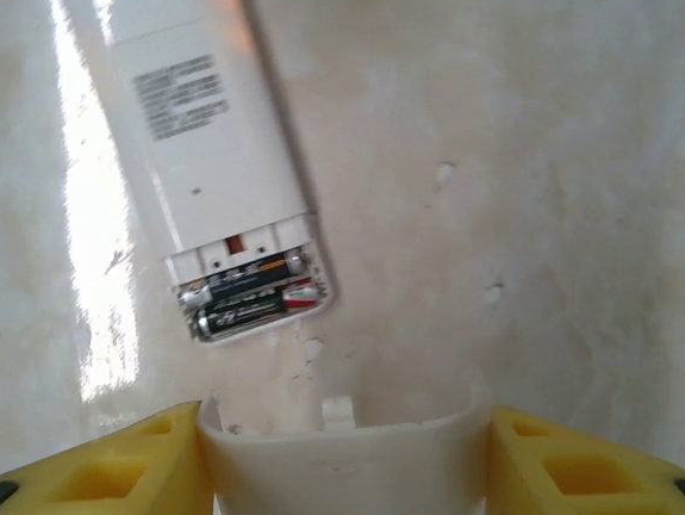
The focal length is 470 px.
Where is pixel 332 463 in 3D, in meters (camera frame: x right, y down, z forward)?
(-0.002, 0.036, 0.081)

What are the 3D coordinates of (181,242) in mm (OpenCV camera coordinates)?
(-52, -5, 152)

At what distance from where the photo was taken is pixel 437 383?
0.606 feet

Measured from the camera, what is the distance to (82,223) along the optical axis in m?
0.16

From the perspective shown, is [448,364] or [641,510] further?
[448,364]

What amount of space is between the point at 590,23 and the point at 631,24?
0.02 m

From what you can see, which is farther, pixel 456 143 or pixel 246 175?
pixel 456 143

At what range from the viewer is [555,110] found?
0.594ft

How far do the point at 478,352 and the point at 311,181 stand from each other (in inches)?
3.66

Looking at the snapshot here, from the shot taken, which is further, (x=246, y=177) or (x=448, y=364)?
(x=448, y=364)

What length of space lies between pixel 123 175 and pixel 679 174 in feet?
0.71

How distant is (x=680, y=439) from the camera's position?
20.0 cm

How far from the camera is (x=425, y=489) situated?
0.08m

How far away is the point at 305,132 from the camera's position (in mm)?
171

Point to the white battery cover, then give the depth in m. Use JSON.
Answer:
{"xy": [344, 460], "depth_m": 0.081}

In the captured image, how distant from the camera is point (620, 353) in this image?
193 mm

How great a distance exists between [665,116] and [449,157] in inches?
3.59

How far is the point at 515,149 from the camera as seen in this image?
0.18 m
